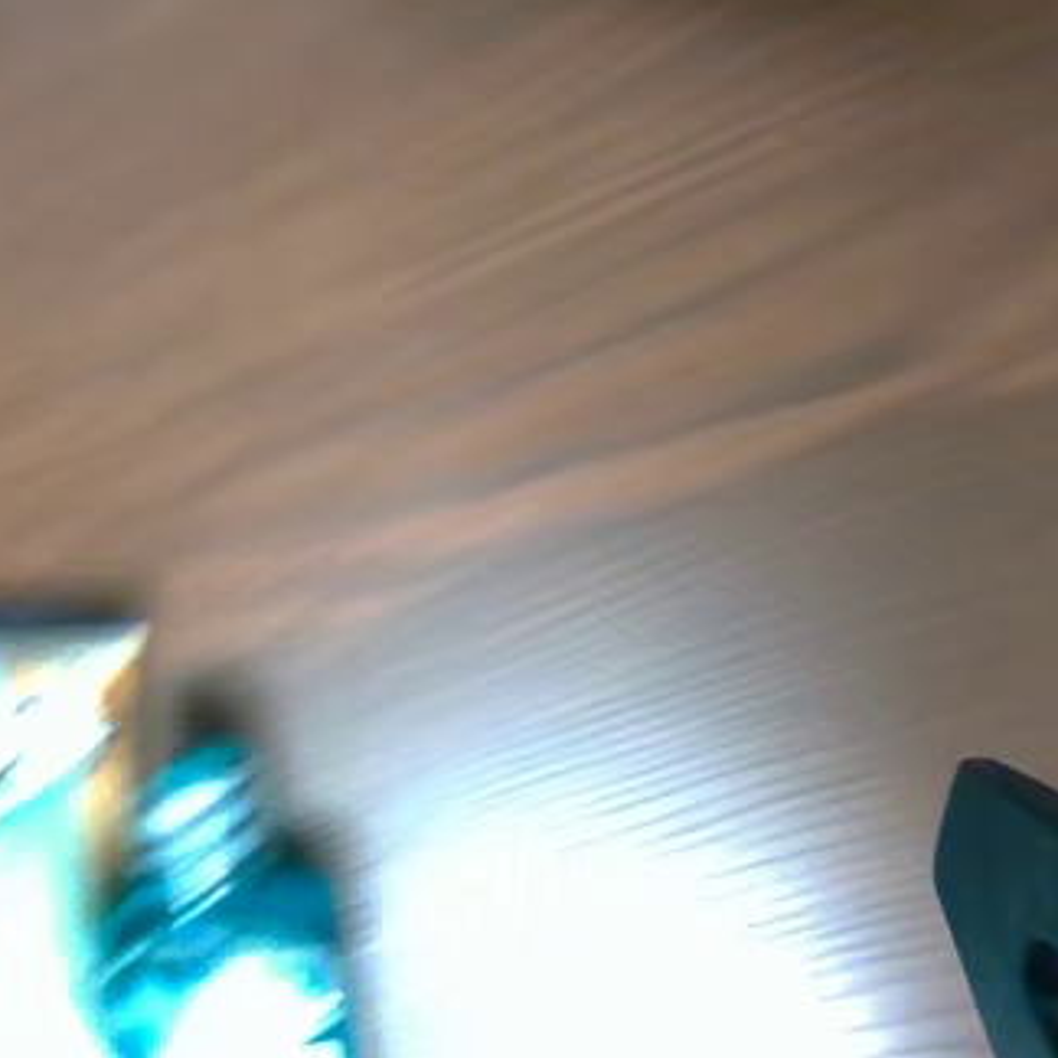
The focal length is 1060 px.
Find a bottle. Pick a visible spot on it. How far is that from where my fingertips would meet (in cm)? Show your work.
Where the fingertips would meet: at (370, 884), depth ≈ 9.5 cm
Bottle: at (226, 1010), depth ≈ 29.0 cm
Forward = object depth − fingertip depth = 29.0 − 9.5 = 19.5 cm
Right of the fingertips ≈ -4.0 cm
Down from the fingertips ≈ 10.7 cm
Distance = √(forward² + right² + down²) = √(19.5² + (-4.0)² + 10.7²) = 22.6 cm
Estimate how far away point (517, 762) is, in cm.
30.6
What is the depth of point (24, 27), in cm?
30.9
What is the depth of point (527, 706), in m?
0.304
